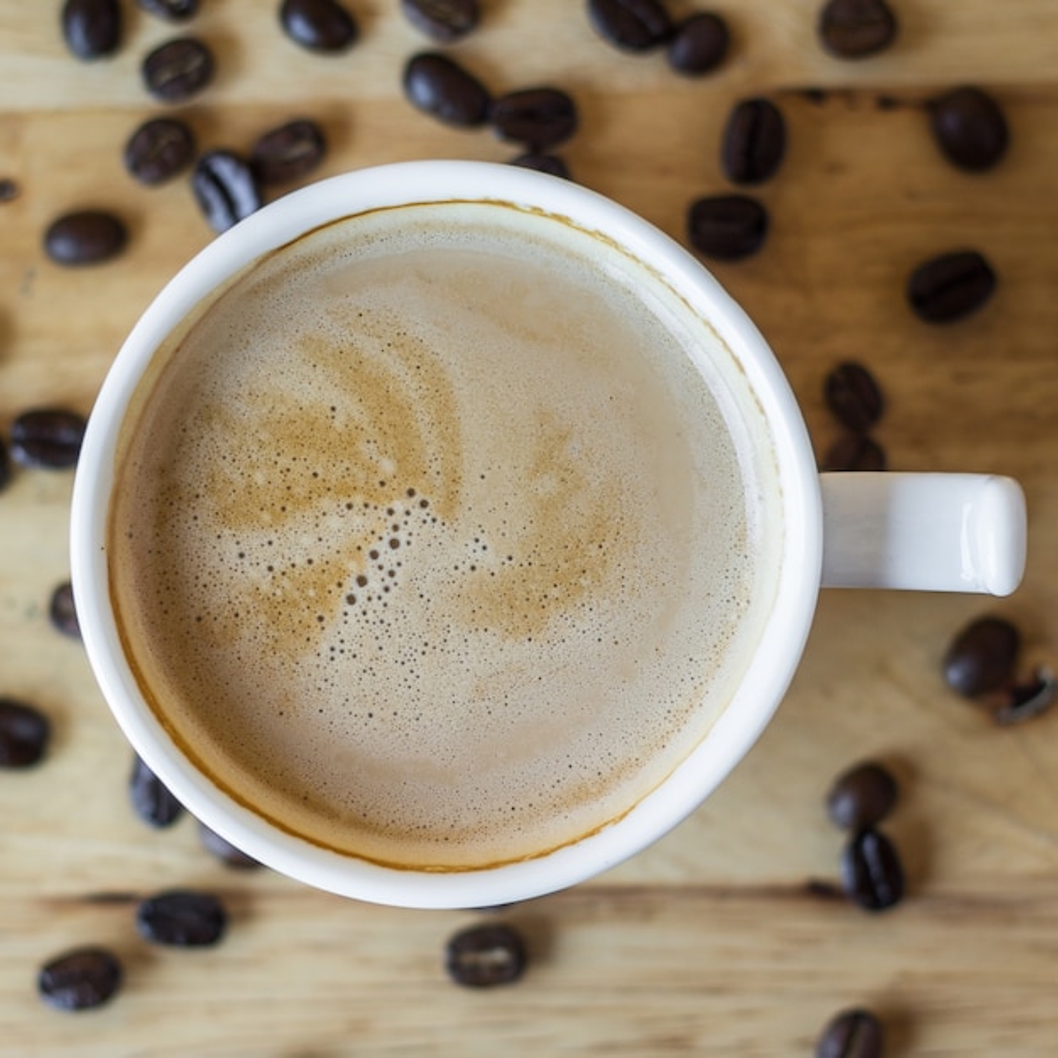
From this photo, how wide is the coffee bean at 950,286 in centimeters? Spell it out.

one centimetre

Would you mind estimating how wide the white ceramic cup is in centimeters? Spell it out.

eight centimetres

